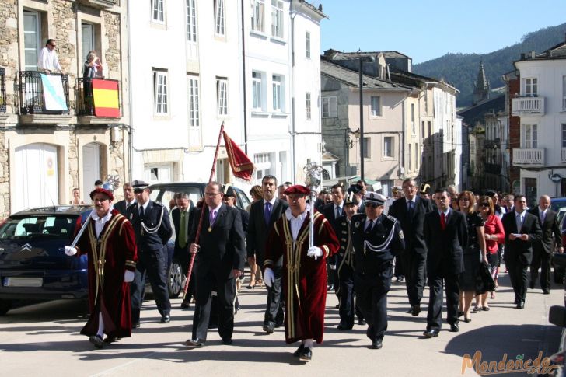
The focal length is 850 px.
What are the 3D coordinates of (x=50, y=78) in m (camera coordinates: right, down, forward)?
(-5.33, -2.52, 19.56)

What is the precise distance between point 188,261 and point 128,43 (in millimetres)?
11372

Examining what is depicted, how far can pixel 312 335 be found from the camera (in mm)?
8969

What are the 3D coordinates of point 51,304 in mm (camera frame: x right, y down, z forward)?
(-3709, 1858, 13664)

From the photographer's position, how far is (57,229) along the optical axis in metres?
11.7

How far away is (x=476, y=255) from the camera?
11.7 metres

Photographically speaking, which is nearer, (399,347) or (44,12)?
(399,347)

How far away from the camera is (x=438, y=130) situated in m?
68.2

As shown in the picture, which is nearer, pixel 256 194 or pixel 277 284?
pixel 277 284

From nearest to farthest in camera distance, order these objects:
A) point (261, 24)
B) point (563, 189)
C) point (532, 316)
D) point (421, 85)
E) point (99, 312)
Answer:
1. point (99, 312)
2. point (532, 316)
3. point (261, 24)
4. point (563, 189)
5. point (421, 85)

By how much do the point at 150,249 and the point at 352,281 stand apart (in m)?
2.72

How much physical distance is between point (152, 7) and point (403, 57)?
4461 centimetres

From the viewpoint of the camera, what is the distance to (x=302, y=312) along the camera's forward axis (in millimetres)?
9039

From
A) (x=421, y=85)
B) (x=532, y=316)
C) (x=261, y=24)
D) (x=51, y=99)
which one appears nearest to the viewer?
(x=532, y=316)

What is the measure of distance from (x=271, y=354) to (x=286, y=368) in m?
0.77

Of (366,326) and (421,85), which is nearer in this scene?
(366,326)

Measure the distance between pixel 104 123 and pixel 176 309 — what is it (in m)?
10.3

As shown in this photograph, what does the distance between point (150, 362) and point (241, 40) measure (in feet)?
74.0

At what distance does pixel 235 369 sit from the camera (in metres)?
8.55

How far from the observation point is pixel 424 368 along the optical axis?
8656mm

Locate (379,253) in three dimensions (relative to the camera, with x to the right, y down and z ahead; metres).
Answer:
(1.13, 0.75, 9.91)

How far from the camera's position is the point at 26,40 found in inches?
789

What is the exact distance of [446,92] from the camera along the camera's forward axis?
237 ft
